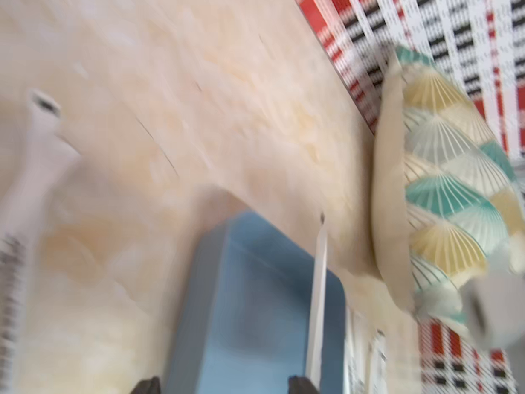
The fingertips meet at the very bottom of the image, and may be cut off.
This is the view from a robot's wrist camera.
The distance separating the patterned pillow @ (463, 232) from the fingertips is 425 millimetres.
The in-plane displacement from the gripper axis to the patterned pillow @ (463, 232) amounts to 317 millimetres to the right and 83 millimetres down.
